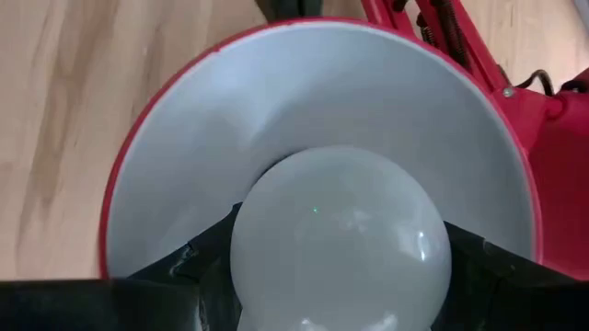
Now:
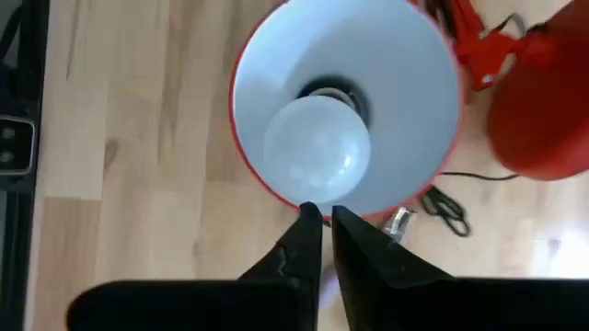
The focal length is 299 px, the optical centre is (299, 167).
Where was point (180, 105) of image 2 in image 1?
[63, 170]
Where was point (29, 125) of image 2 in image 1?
out of view
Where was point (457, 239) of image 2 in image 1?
out of view
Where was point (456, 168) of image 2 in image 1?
hidden
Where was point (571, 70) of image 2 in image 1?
out of view
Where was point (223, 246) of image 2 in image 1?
out of view
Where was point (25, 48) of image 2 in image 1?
out of view
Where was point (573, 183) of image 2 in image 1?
out of view
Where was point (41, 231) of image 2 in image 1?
out of view
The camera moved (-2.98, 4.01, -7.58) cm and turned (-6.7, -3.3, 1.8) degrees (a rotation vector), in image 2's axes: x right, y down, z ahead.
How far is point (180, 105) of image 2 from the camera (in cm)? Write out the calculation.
Same point in image 1: (63, 170)
Lens distortion: small
With the camera's turn undone = (63, 170) rotated by (6.7, 3.3, -1.8) degrees = (89, 142)
Shift in x = 89 - 180 = -91 px
Pixels from centre = 89 - 299 = -210 px
Depth = (focal length · move right - pixels from centre · move ahead) / shift = (299 · (-2.98) - (-210) · (-7.58)) / (-91) = (-891.02 - 1591.8) / (-91) = -2482.82 / (-91) = 27.3 cm
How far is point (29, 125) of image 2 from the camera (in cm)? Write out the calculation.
Same point in image 1: out of view, so can't triangulate
Depth ≈ 23.9 cm
